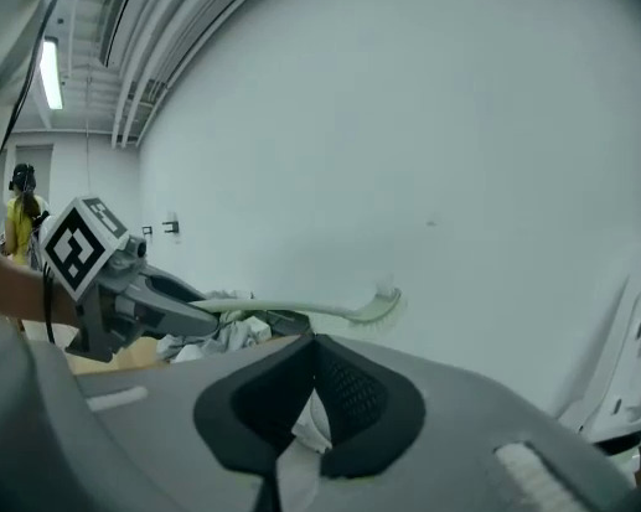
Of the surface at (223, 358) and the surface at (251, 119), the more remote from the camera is the surface at (251, 119).
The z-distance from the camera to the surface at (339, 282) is 59.8 centimetres.
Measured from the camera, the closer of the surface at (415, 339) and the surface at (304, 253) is the surface at (415, 339).
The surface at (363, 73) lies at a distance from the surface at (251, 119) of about 51.4 centimetres.
